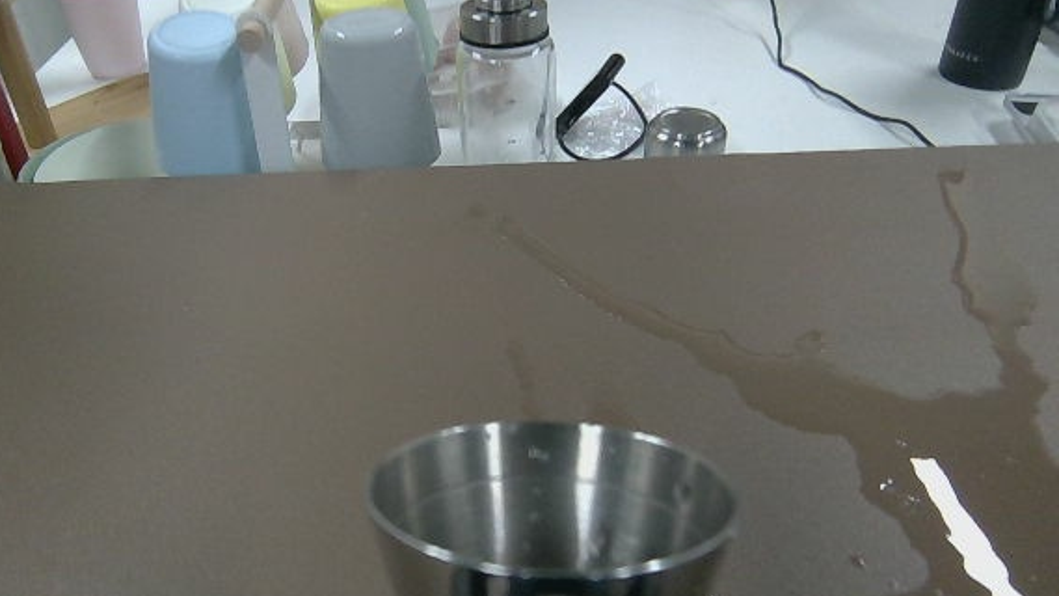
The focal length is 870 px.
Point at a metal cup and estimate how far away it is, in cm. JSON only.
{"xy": [555, 580], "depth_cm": 16.3}
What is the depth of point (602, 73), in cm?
67.9
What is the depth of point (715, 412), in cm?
31.6
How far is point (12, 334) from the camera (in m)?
0.370
